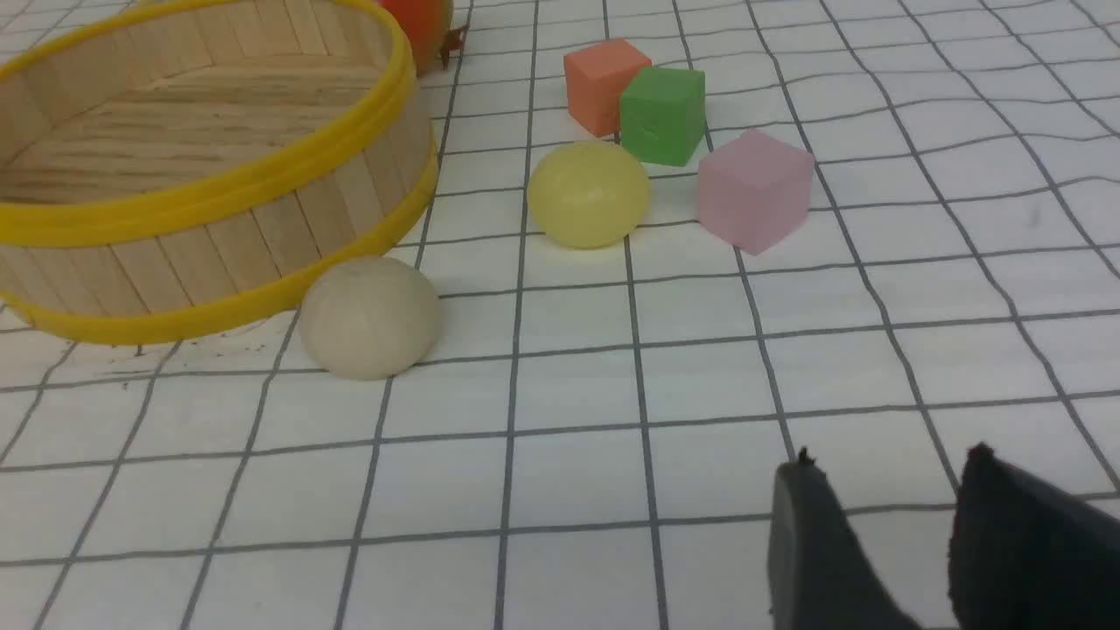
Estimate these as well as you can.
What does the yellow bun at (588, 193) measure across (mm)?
55 mm
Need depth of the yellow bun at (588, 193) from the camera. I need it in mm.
350 mm
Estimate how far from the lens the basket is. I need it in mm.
318 mm
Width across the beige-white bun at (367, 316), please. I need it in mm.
55 mm
